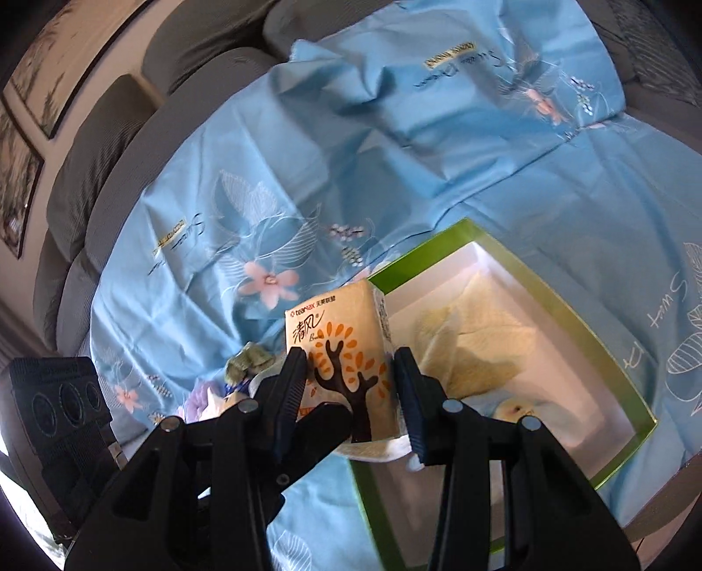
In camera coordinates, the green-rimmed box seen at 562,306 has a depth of 160 millimetres.
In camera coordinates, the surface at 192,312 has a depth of 403 millimetres.
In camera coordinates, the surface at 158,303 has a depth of 400 millimetres.
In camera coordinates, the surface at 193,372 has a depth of 497 millimetres.
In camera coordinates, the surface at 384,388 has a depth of 101 millimetres.
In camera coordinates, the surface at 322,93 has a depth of 325 millimetres.
